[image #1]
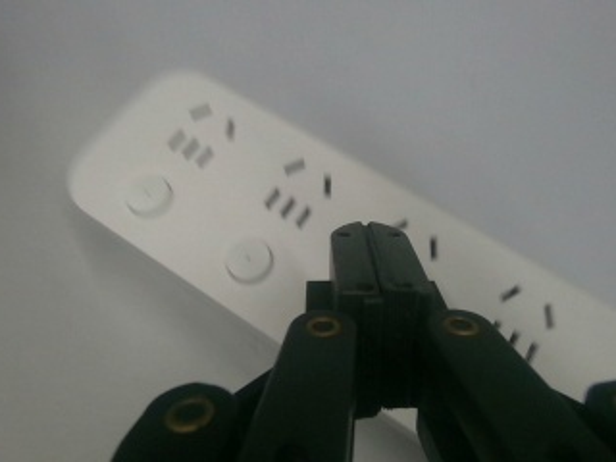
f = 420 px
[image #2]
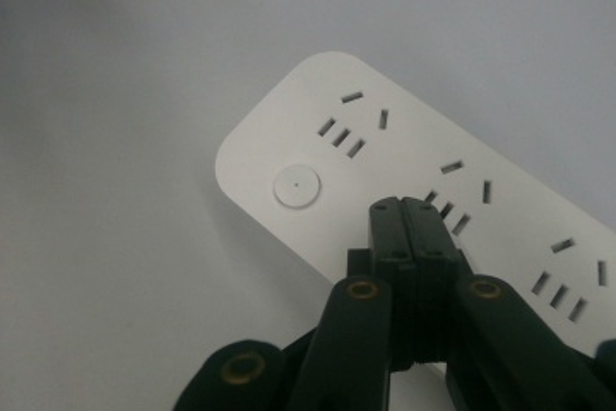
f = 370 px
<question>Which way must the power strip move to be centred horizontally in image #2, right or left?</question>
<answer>Left.</answer>
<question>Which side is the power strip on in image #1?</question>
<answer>Left.</answer>
